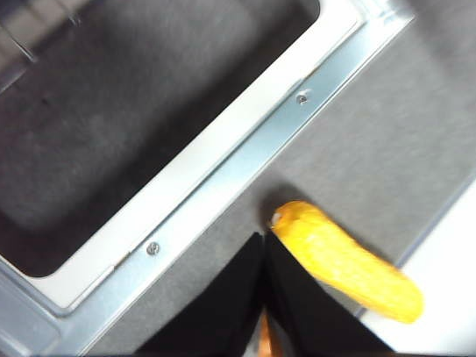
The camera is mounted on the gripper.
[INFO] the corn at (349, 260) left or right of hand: right
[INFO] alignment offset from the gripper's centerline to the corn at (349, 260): right by 0.055 m, down by 0.090 m
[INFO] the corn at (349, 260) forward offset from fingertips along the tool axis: 0.115 m
